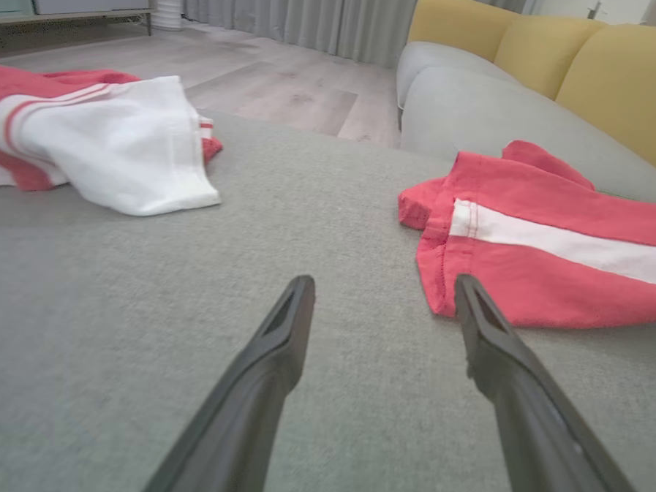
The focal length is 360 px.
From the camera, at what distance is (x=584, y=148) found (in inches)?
25.79

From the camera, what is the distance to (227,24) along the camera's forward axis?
3506 mm

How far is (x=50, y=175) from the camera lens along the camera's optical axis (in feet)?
0.831

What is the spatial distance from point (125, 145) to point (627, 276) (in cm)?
34.0

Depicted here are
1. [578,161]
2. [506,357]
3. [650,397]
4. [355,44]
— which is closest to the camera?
[506,357]

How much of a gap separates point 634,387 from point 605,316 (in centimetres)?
4.0

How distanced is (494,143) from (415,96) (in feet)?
2.317

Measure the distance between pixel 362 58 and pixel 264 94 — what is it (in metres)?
1.937

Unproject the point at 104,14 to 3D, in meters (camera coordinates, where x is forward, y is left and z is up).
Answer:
(2.158, 1.233, 1.284)

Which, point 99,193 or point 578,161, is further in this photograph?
point 578,161

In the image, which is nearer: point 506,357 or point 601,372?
point 506,357

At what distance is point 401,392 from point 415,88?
4.522 feet

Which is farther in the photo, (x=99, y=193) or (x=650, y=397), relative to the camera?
(x=99, y=193)

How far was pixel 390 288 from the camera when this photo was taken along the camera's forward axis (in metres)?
0.207

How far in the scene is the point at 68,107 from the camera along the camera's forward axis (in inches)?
9.82

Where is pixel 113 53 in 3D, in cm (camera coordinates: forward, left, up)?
(205.4, 111.8, 101.4)

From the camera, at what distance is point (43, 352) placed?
0.162 meters

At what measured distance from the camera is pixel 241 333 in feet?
0.578

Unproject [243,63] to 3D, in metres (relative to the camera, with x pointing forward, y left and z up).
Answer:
(2.399, 0.522, 1.158)

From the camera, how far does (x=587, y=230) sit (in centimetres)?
22.9

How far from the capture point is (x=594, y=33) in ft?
4.176

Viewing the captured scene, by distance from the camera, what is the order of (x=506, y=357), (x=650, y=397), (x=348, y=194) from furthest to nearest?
1. (x=348, y=194)
2. (x=650, y=397)
3. (x=506, y=357)

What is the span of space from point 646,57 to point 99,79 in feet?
4.353
